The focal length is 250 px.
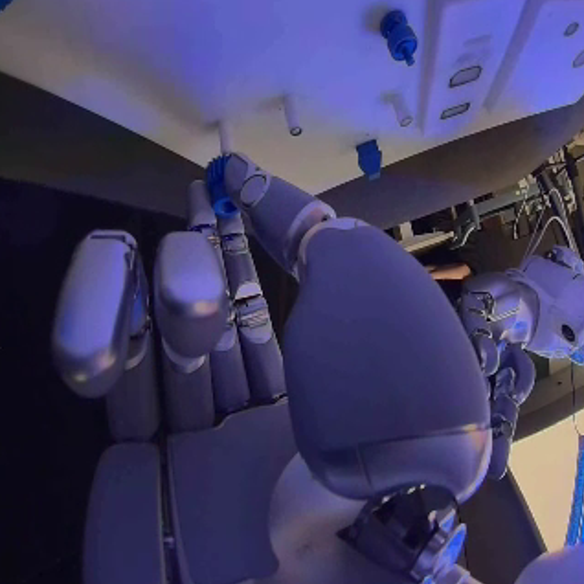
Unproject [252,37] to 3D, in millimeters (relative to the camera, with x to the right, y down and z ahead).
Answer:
(-17, -84, 79)

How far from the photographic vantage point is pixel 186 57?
79 millimetres

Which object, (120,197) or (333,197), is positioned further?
(333,197)

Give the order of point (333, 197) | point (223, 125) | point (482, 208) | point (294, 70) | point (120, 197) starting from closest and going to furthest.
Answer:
point (294, 70)
point (223, 125)
point (120, 197)
point (333, 197)
point (482, 208)

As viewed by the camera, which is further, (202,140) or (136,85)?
(202,140)

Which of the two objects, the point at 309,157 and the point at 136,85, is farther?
the point at 309,157

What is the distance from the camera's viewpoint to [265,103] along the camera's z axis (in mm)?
120

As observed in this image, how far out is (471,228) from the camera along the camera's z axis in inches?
44.19

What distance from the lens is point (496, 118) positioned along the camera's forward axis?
16.4 centimetres

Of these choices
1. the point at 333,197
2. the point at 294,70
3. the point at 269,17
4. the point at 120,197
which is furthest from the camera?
the point at 333,197

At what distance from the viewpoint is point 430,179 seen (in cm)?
31.0

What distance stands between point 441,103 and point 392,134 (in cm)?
5.1

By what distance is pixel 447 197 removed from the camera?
436mm

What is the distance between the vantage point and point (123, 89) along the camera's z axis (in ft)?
0.26

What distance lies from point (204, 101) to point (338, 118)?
0.293 feet

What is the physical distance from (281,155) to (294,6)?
10.5 centimetres

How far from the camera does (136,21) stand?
55mm

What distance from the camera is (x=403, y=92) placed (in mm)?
130

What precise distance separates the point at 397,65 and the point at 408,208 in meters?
0.38

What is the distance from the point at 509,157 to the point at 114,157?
0.49 m

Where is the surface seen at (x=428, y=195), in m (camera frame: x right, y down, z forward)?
(0.250, -0.136, 0.392)

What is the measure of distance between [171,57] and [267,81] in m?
0.05

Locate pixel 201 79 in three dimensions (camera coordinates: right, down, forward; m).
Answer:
(-0.043, -0.078, 0.092)
